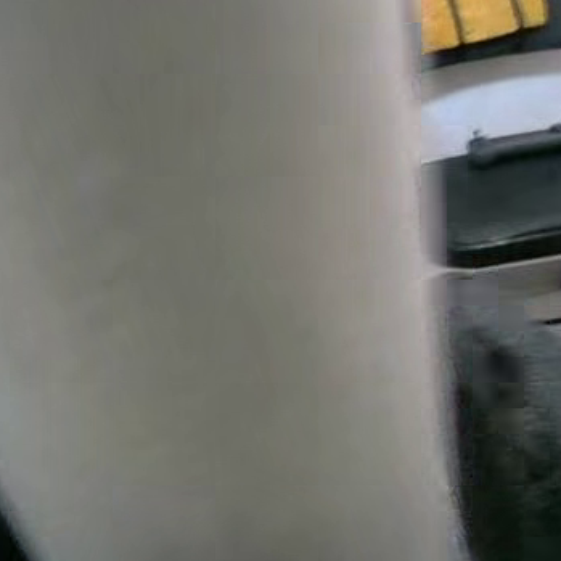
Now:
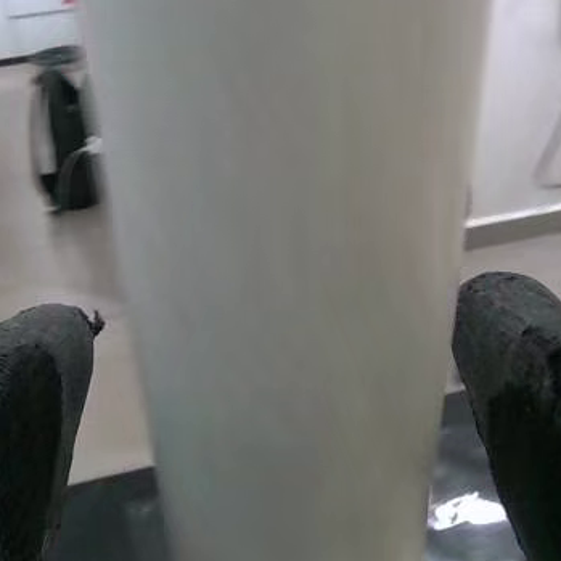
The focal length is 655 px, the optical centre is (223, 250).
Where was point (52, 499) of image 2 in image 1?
on the gripper
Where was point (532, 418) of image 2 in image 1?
on the gripper
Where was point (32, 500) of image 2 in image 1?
on the gripper
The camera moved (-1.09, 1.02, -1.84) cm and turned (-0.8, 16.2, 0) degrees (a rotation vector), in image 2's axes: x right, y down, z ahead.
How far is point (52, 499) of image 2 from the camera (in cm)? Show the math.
In image 1: it moves with the camera, so can't triangulate
Estimated depth ≈ 8.1 cm
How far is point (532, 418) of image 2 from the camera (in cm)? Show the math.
In image 1: it moves with the camera, so can't triangulate
Estimated depth ≈ 7.4 cm
